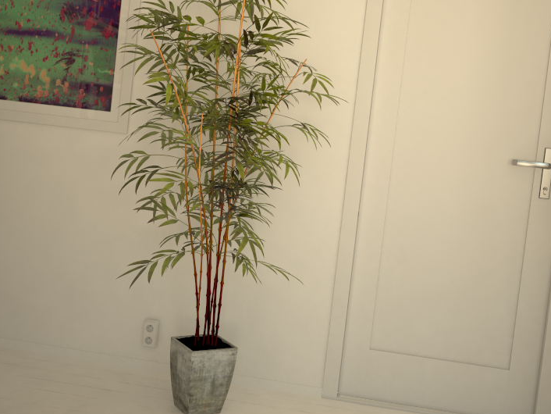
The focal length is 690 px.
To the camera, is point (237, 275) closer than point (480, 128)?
No

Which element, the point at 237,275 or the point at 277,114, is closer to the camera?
the point at 277,114

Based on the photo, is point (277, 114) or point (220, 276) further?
point (220, 276)

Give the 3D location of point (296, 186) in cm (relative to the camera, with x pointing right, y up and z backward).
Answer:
(9, 9, -297)

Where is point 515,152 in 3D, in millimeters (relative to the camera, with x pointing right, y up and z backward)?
(1000, 225, -2826)

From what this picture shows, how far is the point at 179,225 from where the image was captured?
10.1 ft

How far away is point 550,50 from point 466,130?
1.55 ft

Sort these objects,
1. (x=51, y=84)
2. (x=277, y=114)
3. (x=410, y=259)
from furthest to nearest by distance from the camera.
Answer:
(x=51, y=84), (x=410, y=259), (x=277, y=114)

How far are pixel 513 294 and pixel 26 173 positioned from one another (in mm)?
2212

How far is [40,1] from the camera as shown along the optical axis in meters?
3.11

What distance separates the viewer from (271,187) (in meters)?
2.67

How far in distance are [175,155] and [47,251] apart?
75 centimetres

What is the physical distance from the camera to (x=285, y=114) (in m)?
2.96

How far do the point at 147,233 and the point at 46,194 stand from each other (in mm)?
500

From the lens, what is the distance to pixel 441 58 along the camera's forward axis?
2.85 m

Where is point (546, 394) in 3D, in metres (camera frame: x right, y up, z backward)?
(1.12, -0.77, -2.83)

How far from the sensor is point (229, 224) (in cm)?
286

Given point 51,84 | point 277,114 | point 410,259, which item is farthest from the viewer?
point 51,84

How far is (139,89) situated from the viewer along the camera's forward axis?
10.1 feet

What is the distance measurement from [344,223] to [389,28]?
84 centimetres

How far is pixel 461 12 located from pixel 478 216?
0.86 m

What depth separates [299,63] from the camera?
2.93m

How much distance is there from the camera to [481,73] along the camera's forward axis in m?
2.83
